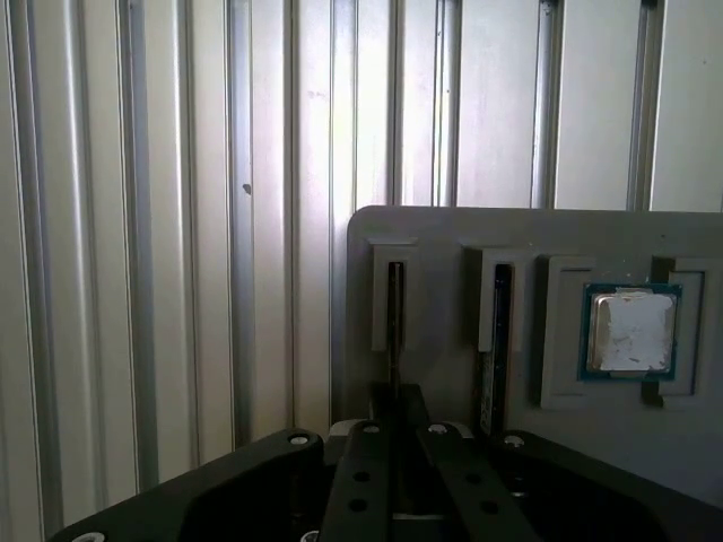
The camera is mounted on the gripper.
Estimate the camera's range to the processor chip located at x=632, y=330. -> ~161 mm
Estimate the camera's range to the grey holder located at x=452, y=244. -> ~166 mm
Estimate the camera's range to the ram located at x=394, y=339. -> ~160 mm
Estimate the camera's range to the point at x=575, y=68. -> ~171 mm
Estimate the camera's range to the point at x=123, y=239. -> ~173 mm
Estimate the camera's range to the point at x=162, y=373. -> ~179 mm
